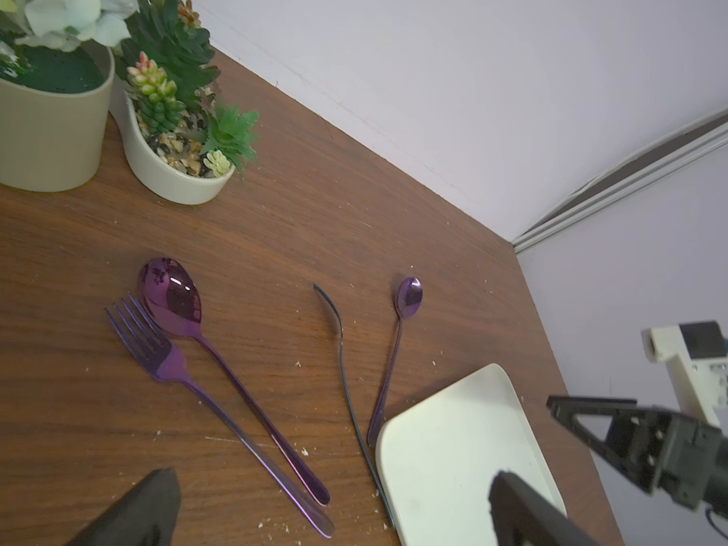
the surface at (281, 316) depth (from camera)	30.0 centimetres
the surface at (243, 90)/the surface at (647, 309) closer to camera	The surface at (243, 90)
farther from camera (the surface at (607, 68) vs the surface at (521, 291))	The surface at (521, 291)
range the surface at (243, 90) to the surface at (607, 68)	54.9 centimetres
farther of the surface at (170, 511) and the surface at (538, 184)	The surface at (538, 184)
